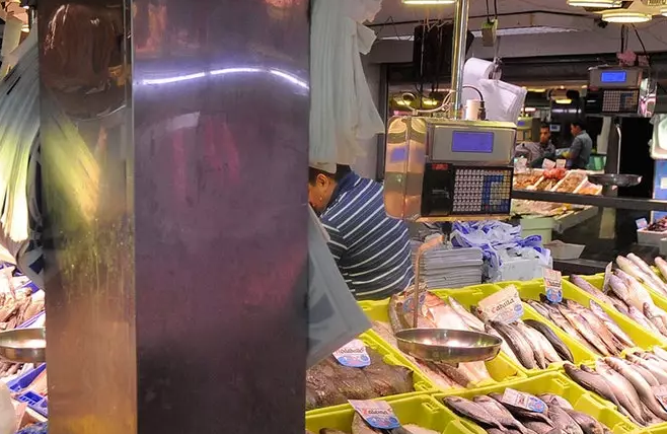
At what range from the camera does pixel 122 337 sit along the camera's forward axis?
286 cm

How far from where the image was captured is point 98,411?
3007 mm

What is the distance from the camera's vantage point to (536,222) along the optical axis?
1036 cm

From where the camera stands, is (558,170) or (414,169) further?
(558,170)

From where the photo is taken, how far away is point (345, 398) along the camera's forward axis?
4.27m

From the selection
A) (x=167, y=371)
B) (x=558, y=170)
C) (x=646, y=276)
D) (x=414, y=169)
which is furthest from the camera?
(x=558, y=170)

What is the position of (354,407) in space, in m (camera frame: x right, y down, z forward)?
(0.08, 0.78, 4.13)

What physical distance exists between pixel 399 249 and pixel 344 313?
137 centimetres

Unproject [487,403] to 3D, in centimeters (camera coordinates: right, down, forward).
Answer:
(66, 82, 447)

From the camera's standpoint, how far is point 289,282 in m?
3.18

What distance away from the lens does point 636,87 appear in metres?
10.6

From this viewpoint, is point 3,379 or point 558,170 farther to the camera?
point 558,170

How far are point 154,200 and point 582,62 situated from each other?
10.3m

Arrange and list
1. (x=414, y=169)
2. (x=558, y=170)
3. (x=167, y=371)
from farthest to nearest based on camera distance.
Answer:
(x=558, y=170)
(x=414, y=169)
(x=167, y=371)

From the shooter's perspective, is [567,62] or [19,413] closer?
[19,413]

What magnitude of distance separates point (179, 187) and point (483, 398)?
2.21m

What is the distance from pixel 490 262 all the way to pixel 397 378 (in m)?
2.21

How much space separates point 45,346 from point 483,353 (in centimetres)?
172

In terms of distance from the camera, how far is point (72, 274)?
3.04 meters

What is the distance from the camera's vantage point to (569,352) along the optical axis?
206 inches

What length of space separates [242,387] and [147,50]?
1.05m

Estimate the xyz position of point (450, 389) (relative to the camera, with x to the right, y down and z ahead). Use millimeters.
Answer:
(519, 778, 4572)

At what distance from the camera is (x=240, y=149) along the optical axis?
9.84 ft
